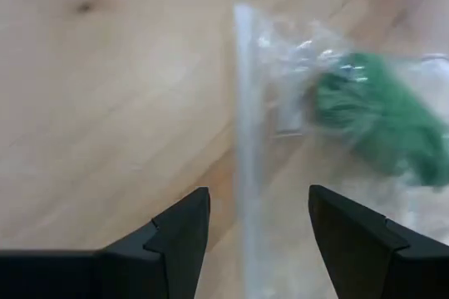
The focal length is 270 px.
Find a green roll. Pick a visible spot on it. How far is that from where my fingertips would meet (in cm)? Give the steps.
Where the fingertips would meet: at (262, 198), depth ≈ 11.0 cm
Green roll: at (371, 108), depth ≈ 16.4 cm
Ahead = object depth - fingertip depth = 16.4 - 11.0 = 5.4 cm
Right of the fingertips ≈ 7.2 cm
Down from the fingertips ≈ -4.6 cm
Total distance = √(ahead² + right² + down²) = √(5.4² + 7.2² + (-4.6)²) = 10.1 cm
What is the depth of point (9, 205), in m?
0.093
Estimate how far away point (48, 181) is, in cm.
9.8
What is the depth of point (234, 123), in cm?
13.9
